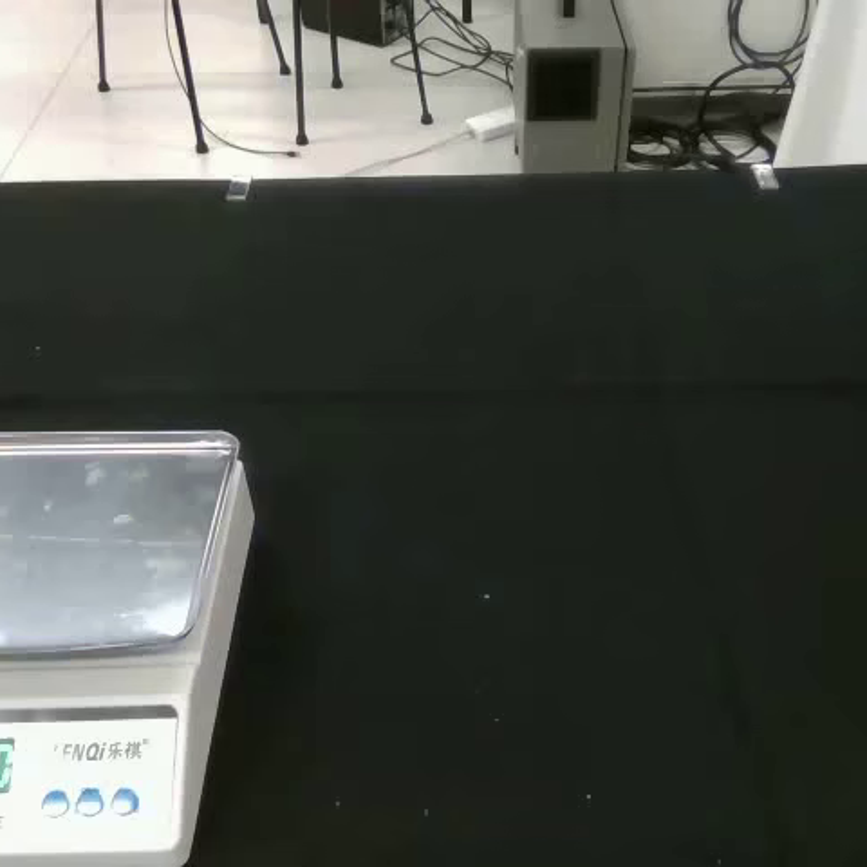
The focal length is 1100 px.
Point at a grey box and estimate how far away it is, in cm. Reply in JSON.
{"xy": [569, 82], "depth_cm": 215.6}
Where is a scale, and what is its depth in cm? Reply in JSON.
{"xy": [65, 633], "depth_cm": 53.9}
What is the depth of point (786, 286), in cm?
91.7
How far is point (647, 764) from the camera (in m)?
0.574
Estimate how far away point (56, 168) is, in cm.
246.4
